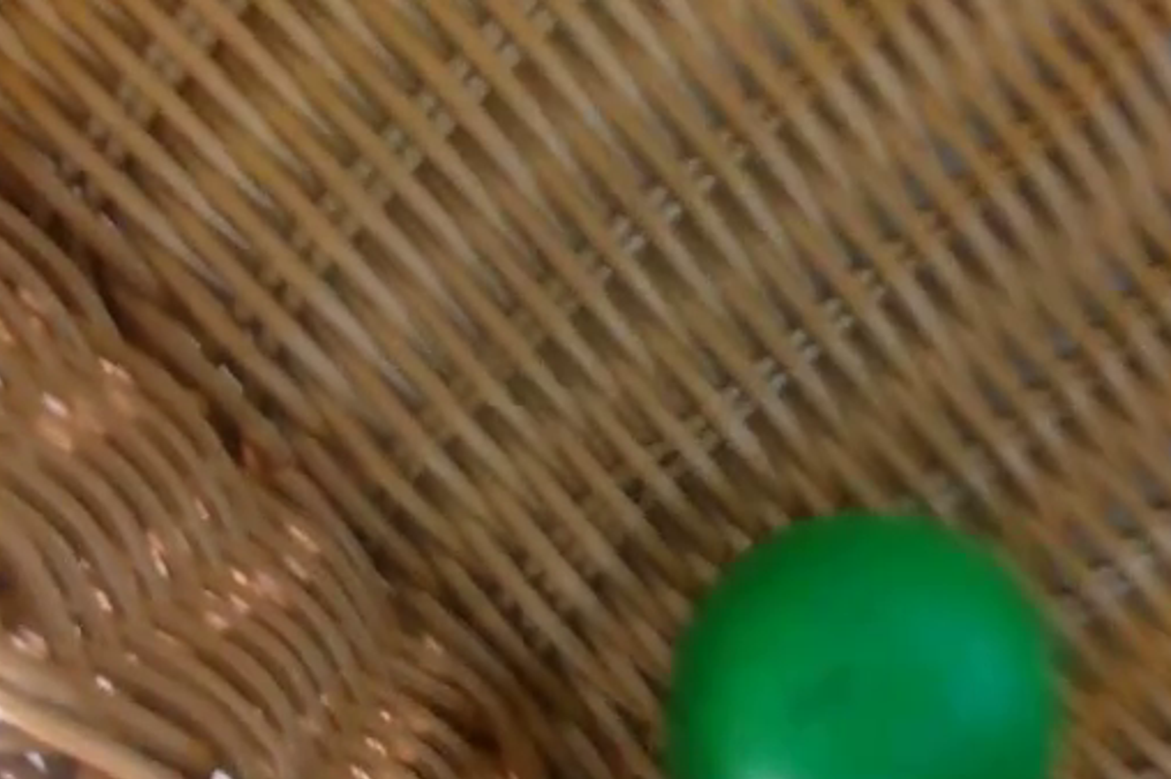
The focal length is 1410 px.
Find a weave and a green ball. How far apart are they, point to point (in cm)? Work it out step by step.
Weave: at (432, 346), depth ≈ 17.0 cm
Green ball: at (863, 711), depth ≈ 14.9 cm
Offset in the image plane ≈ 6.5 cm
Depth offset = 17.0 − 14.9 = 2.1 cm
Straight-line distance = √(offset in the image plane² + depth offset²) = √(6.5² + 2.1²) = 6.8 cm
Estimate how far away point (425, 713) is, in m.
0.169
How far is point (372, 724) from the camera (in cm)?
16.1
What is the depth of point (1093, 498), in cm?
18.1
